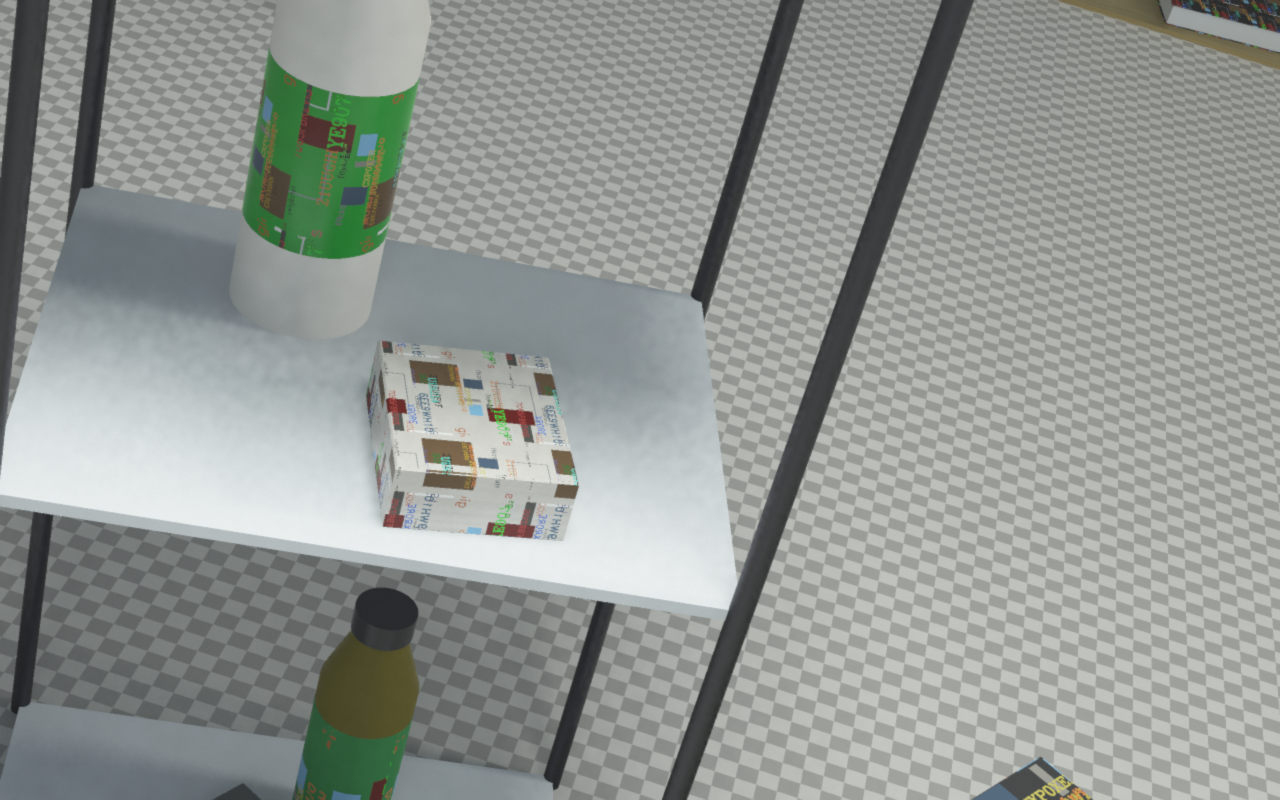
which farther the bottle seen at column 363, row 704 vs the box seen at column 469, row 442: the bottle
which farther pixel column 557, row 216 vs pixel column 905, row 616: pixel column 557, row 216
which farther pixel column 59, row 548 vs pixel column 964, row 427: pixel column 964, row 427
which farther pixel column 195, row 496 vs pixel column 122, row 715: pixel column 122, row 715
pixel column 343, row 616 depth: 4.2 feet
